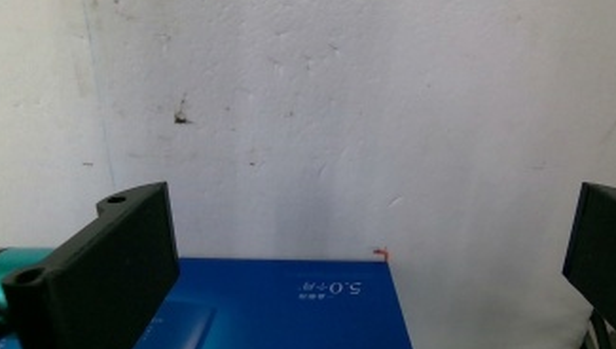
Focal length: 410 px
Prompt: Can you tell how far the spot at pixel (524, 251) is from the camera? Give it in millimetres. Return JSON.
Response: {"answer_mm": 236}

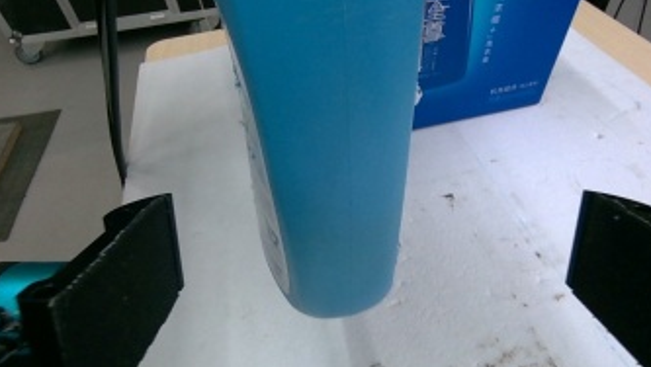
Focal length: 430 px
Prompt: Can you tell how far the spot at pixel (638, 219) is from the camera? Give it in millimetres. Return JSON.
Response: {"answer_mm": 76}

